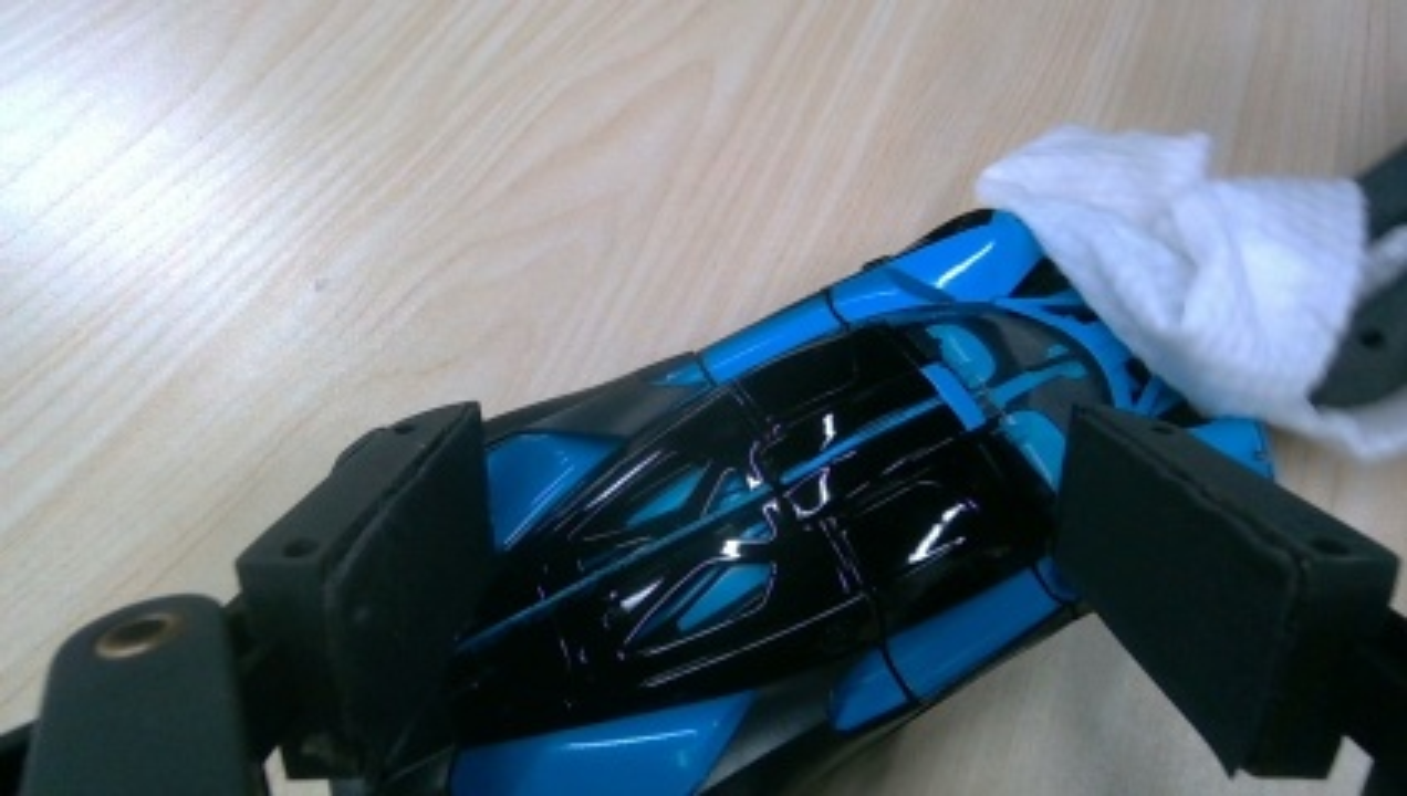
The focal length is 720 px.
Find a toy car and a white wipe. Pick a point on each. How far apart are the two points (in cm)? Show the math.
Toy car: at (774, 505), depth ≈ 9.3 cm
White wipe: at (1222, 270), depth ≈ 11.2 cm
Gap in the image plane ≈ 8.0 cm
Depth gap = 11.2 − 9.3 = 1.9 cm
Total distance = √(gap in the image plane² + depth gap²) = √(8.0² + 1.9²) = 8.2 cm
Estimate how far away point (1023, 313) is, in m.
0.122
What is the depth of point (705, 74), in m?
0.189
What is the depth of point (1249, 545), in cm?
6.3
